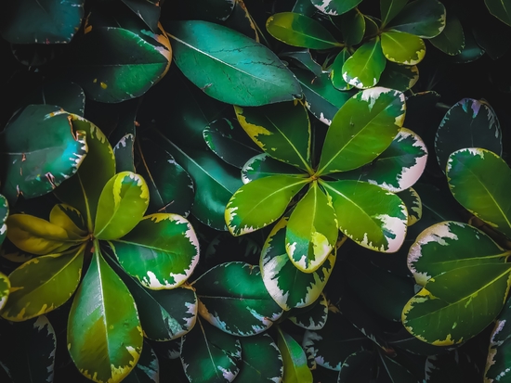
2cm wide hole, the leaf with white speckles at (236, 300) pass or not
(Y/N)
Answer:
N
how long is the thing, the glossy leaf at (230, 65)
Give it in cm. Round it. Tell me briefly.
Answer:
Looks like 8cm.
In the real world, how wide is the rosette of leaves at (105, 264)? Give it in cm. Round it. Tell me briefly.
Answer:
10cm wide.
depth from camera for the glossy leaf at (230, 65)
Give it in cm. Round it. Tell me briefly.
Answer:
34cm from the camera.
